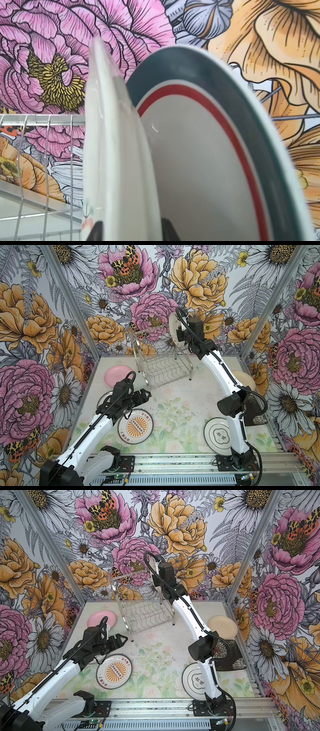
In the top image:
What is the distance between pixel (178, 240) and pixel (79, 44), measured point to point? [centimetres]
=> 26.4 cm
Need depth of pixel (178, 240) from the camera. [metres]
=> 0.082 m
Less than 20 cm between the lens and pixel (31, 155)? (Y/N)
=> N
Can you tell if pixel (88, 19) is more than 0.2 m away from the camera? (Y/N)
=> Y
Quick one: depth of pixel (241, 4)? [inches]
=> 9.2 in
